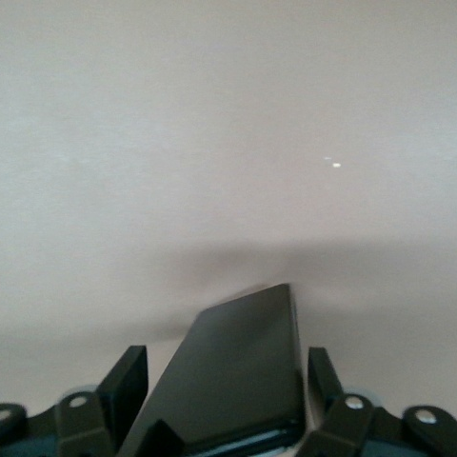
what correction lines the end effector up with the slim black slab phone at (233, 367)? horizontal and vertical You'd go 0.0 in to the right and 0.4 in down.
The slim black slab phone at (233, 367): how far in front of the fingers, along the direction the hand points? Estimated 0.7 in.
